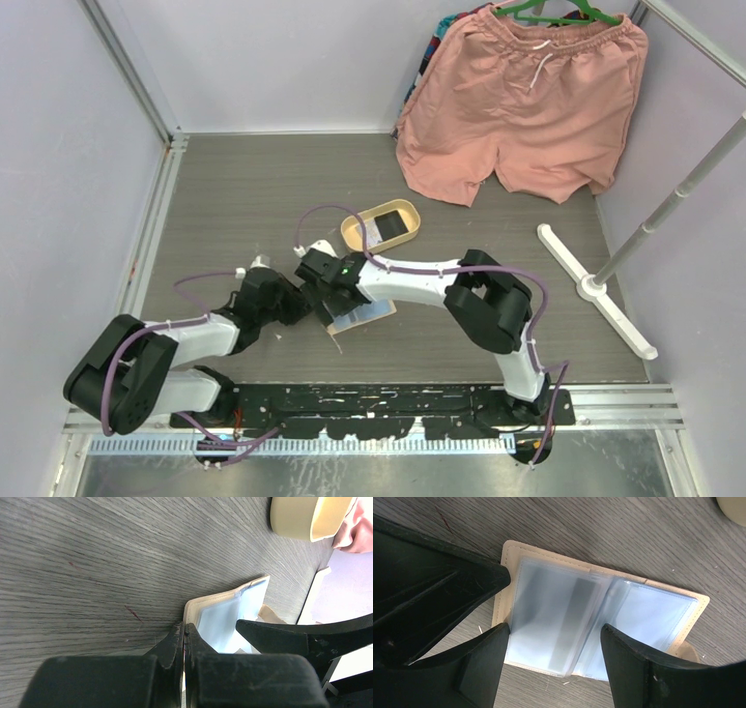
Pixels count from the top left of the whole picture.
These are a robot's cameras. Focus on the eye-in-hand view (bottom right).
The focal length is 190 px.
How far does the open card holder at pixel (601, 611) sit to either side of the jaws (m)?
right 0.037 meters
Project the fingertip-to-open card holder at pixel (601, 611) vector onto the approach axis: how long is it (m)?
0.007 meters
